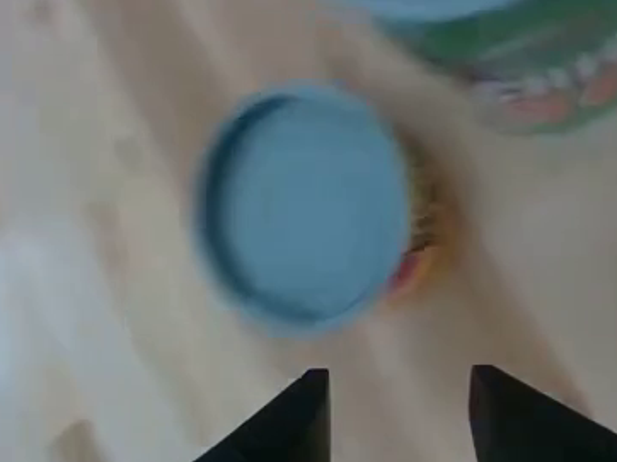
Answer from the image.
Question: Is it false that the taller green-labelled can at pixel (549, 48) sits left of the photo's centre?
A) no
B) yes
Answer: B

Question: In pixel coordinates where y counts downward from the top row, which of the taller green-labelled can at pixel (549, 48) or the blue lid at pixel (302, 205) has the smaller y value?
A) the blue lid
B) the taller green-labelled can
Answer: B

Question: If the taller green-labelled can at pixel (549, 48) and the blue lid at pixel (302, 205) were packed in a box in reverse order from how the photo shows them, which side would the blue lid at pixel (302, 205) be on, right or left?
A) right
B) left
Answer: A

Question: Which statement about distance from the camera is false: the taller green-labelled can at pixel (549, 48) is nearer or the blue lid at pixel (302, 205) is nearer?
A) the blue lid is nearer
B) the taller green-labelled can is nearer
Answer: A

